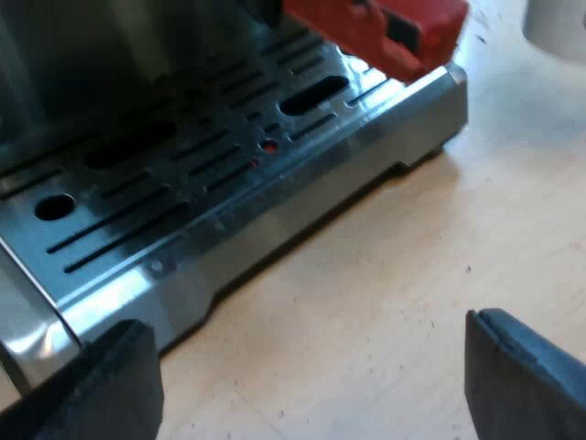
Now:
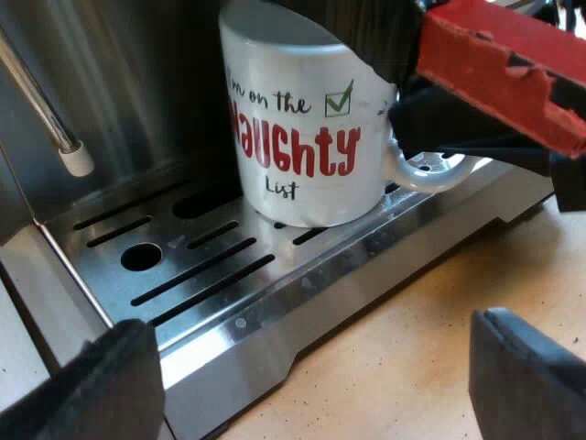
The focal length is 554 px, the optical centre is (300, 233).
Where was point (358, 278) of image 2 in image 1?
[269, 219]
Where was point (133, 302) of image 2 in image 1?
[49, 251]
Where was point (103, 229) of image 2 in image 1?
[15, 182]
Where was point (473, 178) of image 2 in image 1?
[379, 122]
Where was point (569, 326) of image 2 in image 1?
[463, 257]
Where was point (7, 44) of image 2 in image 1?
out of view
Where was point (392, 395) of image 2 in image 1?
[305, 325]
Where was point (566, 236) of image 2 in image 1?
[464, 176]
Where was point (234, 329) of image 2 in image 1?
[151, 271]
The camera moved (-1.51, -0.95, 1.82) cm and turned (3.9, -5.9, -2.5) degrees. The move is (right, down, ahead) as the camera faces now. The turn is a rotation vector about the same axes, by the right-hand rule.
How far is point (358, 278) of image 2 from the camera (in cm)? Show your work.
Same point in image 1: (269, 219)
Lens distortion: small
Corrected for the turn = (269, 219) rotated by (-3.9, 5.9, 2.5) degrees = (326, 257)
Parallax in x = 326 − 358 = -32 px
Pixels from centre = 326 − 300 = 26 px
Depth = (focal length × move right − pixels from centre × move ahead) ÷ parallax = (554 × (-1.51) − 26 × 1.82) ÷ (-32) = (-836.54 − 47.32) ÷ (-32) = -883.86 ÷ (-32) = 27.6 cm
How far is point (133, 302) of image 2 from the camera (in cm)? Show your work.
Same point in image 1: (49, 251)
Lens distortion: small
Corrected for the turn = (49, 251) rotated by (-3.9, 5.9, 2.5) degrees = (113, 278)
Parallax in y = 278 − 302 = -24 px
Pixels from centre = 278 − 233 = 45 px
Depth = (focal length × move down − pixels from centre × move ahead) ÷ parallax = (554 × (-0.95) − 45 × 1.82) ÷ (-24) = (-526.3 − 81.9) ÷ (-24) = -608.2 ÷ (-24) = 25.3 cm
